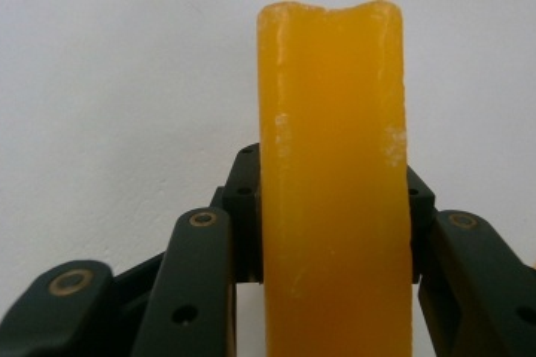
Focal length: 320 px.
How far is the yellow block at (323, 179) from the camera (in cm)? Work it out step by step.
Real size ≈ 3.3 cm
Endpoints: (262, 182), (405, 177)
Size in pixels = sqrt((405 - 262)^2 + (182 - 177)^2) = 143 px
Depth = focal length * real size / size in pixels = 320 * 3.3 / 143 = 7.4 cm
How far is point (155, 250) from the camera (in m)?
0.153
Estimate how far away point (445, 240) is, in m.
0.070
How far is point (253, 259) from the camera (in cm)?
8.6
